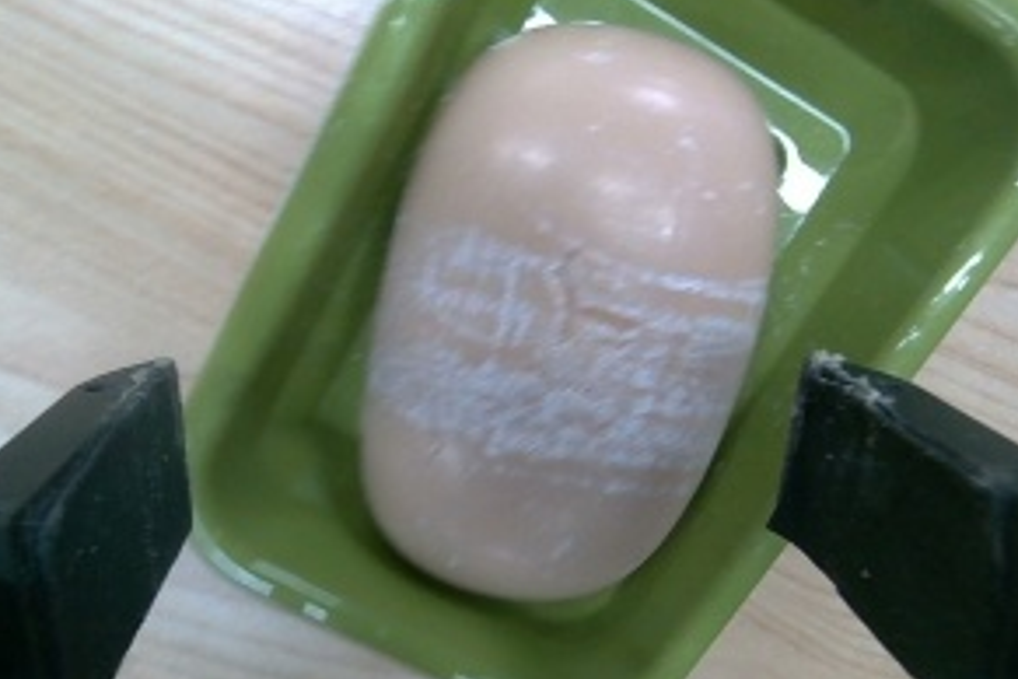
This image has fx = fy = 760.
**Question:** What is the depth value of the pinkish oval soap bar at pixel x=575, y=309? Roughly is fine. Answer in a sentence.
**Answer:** From the viewpoint of this photo, the pinkish oval soap bar at pixel x=575, y=309 is 0.11 meters away.

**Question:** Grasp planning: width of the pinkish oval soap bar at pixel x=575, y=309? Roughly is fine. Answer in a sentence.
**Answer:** Side to side, the width of the pinkish oval soap bar at pixel x=575, y=309 is about 0.06 meters.

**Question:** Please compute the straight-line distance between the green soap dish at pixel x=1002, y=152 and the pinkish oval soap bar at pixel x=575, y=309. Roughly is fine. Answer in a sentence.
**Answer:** A straight line from the green soap dish at pixel x=1002, y=152 to the pinkish oval soap bar at pixel x=575, y=309 would be 0.06 meters long.

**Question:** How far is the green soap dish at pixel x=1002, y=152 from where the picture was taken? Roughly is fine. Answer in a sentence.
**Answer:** The depth of the green soap dish at pixel x=1002, y=152 is 0.11 meters.

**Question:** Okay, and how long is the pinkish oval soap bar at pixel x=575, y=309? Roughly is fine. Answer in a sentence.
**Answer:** The length of the pinkish oval soap bar at pixel x=575, y=309 is about 0.09 meters.

